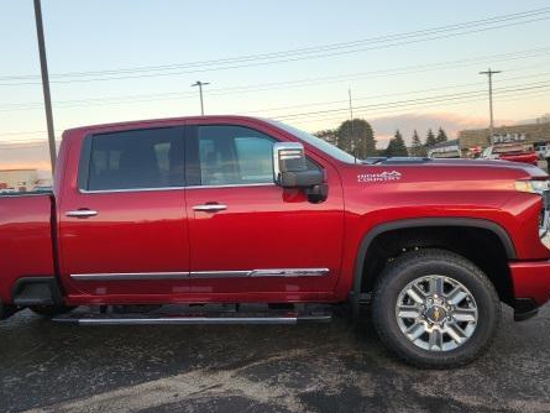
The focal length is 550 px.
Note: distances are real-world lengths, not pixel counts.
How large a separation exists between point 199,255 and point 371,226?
1277mm

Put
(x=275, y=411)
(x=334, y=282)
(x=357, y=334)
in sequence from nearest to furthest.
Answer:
(x=275, y=411)
(x=334, y=282)
(x=357, y=334)

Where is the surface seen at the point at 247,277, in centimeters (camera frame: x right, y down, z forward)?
(-21, 53, 411)

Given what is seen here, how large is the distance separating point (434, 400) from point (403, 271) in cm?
88

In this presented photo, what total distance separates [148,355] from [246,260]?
1.24m

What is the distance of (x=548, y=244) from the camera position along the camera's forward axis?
13.3ft

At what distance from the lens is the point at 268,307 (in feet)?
14.8

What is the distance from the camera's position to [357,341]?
15.2ft

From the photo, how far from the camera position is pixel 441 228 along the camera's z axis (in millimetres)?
4162

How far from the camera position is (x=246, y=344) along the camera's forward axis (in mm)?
4657

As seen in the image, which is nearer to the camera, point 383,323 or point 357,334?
point 383,323

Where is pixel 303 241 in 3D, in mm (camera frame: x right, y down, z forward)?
(202, 255, 4001)

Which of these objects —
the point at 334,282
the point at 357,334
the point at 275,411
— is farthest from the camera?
the point at 357,334

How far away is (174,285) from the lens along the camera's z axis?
4196 mm

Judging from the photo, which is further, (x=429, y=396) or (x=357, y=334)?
(x=357, y=334)

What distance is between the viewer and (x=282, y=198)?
400 cm

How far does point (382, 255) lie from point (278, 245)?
0.87m

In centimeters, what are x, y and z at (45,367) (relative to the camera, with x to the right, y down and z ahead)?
(-185, 130, 428)

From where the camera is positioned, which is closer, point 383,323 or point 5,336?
point 383,323

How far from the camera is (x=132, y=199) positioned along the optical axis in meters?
4.14

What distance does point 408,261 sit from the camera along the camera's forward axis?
4036 mm

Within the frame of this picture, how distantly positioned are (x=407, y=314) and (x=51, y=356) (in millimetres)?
2938

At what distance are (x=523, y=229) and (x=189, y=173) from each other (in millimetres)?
2423
